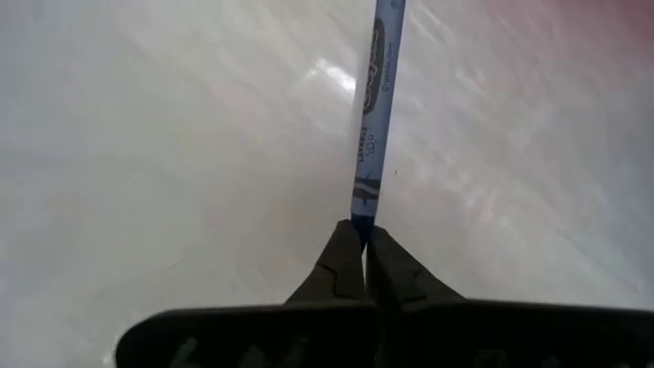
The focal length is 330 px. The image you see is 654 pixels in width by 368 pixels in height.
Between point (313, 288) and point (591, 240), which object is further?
point (591, 240)

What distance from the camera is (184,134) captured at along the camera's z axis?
0.433 feet

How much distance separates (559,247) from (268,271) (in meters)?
0.117

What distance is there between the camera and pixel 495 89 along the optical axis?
0.130m

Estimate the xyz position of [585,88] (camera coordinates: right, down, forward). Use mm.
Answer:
(100, -38, 129)

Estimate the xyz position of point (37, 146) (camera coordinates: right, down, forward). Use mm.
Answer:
(-119, -16, 133)

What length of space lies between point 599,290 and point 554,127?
0.068 metres

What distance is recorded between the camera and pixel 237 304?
13.4 centimetres

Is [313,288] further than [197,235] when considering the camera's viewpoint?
No

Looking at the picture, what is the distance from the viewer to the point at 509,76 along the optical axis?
0.130m

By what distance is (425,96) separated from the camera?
0.428ft

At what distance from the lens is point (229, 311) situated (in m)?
0.036

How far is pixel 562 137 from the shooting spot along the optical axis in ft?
0.427

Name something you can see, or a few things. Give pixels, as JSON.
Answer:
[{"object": "blue crayon", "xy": [370, 112]}]

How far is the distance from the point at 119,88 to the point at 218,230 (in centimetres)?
6.9

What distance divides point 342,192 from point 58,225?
0.117m

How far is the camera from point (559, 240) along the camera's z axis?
131 mm
